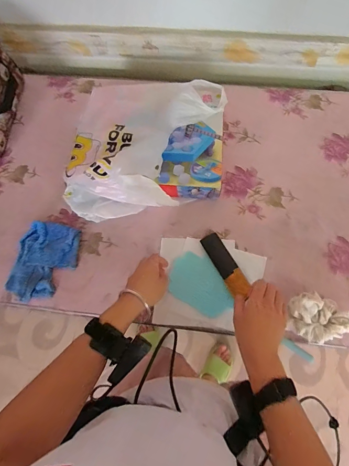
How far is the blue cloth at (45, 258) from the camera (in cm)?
61.8
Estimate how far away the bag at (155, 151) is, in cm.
64.7
